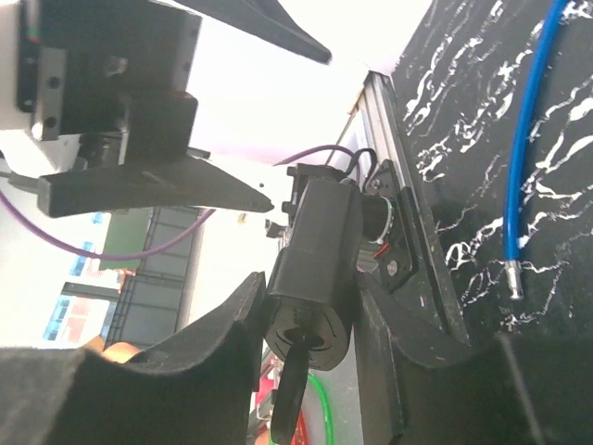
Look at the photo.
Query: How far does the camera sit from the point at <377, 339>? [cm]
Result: 9
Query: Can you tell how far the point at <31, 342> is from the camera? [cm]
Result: 245
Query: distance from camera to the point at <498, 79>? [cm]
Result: 39
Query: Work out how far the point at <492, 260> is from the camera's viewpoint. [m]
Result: 0.35
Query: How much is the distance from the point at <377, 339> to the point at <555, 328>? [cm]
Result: 26
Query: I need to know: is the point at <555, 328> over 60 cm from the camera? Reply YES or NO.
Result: NO
